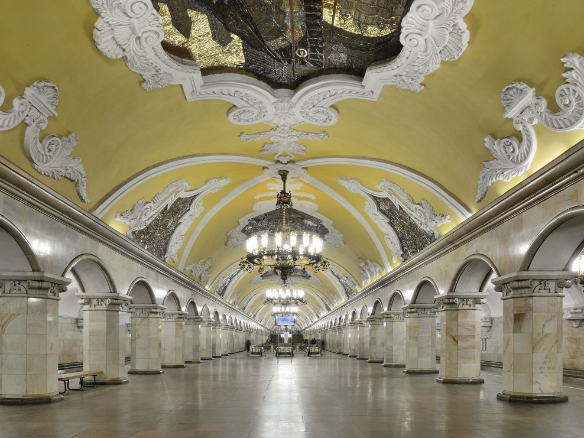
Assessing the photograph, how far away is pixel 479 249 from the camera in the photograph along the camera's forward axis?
11.8 m

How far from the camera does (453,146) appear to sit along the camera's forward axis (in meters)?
10.8

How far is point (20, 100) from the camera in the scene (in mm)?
7924

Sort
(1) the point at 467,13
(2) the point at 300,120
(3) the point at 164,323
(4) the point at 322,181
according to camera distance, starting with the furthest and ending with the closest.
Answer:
(3) the point at 164,323 > (4) the point at 322,181 > (2) the point at 300,120 > (1) the point at 467,13

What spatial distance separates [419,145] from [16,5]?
25.7 ft

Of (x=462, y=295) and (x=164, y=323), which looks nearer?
(x=462, y=295)

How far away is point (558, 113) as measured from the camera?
7.90 meters

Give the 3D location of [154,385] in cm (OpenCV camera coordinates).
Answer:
(-323, 391, 1317)

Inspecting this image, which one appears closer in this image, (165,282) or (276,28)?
(276,28)

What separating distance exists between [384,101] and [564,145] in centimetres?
341

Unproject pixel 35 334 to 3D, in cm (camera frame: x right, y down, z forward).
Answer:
(-439, 198, 957)

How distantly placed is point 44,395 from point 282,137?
24.1ft

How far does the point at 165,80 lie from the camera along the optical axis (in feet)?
30.9

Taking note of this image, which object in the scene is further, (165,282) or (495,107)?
(165,282)

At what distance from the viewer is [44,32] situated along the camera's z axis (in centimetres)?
728

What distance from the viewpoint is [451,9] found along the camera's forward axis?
7428 millimetres

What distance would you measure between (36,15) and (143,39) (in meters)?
1.61

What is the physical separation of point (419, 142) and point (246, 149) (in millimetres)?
4468

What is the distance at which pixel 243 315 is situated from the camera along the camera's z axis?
44202 mm

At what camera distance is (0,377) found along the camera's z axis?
368 inches

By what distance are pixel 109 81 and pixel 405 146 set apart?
6320 mm

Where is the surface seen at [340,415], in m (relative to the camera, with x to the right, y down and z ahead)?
(0.69, 2.80, 8.04)

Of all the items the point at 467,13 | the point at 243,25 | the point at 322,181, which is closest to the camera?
the point at 467,13
